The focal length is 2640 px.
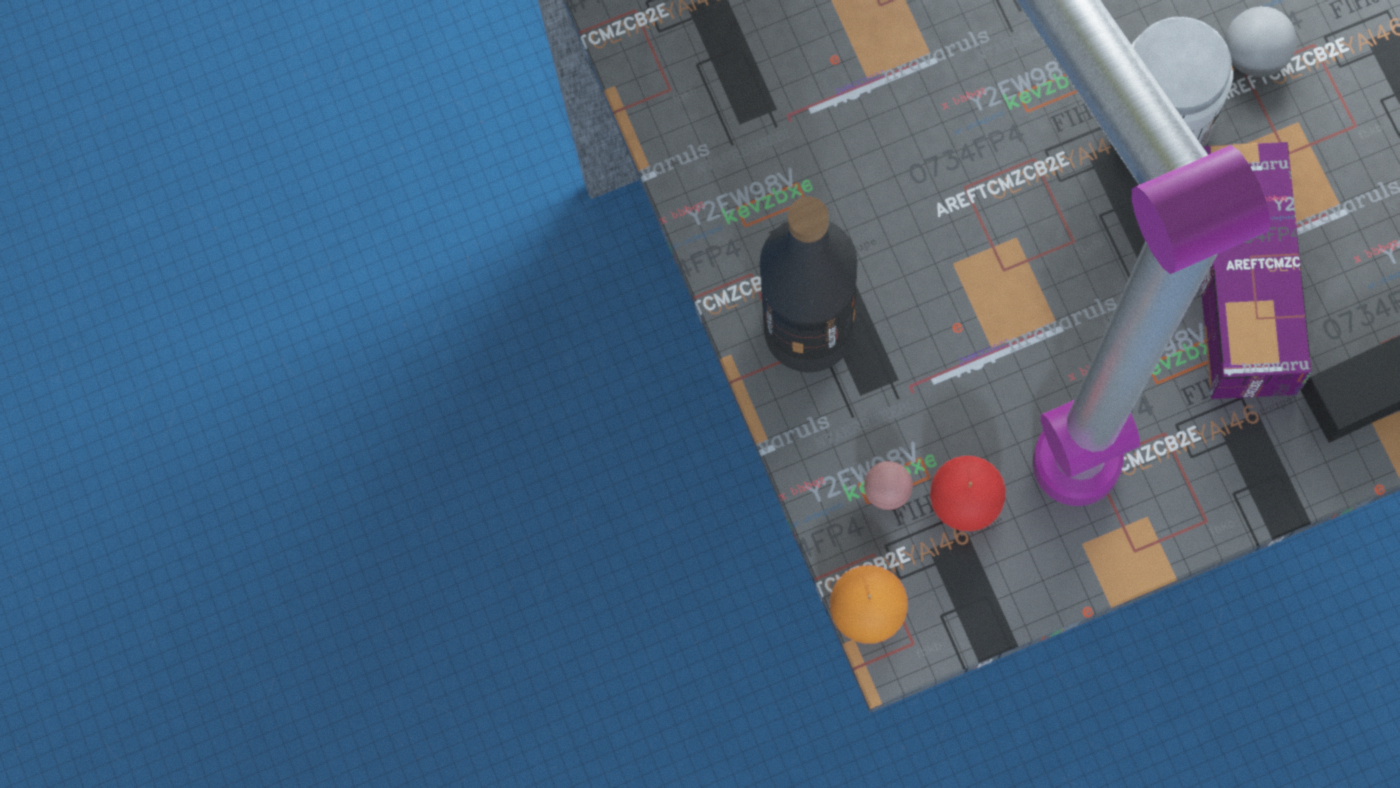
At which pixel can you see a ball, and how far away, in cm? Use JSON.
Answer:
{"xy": [1261, 41], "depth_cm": 221.7}

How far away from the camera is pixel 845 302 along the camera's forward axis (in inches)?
81.36

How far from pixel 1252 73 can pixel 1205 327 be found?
0.732ft

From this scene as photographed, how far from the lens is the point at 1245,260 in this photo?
7.066 feet

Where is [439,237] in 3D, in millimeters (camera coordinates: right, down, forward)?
(-298, -179, 3025)

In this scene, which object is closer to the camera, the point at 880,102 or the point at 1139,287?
the point at 1139,287

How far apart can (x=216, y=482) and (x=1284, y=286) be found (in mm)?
1318

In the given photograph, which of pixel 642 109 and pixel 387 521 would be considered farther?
pixel 387 521

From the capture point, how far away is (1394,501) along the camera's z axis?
2902mm

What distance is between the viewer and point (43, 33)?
3.110 m

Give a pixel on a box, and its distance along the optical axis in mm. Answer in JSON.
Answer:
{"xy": [1259, 295], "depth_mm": 2146}

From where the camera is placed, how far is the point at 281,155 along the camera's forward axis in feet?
10.035

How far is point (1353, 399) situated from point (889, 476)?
382 mm

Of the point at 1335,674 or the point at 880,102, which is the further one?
the point at 1335,674

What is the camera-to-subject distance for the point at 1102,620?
2.882 m

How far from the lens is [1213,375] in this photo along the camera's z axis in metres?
2.181

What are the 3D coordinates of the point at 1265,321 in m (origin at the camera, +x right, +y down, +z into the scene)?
(0.458, -0.059, 2.140)

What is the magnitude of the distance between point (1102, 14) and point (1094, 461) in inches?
21.56

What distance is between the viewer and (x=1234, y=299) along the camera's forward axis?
7.040 ft
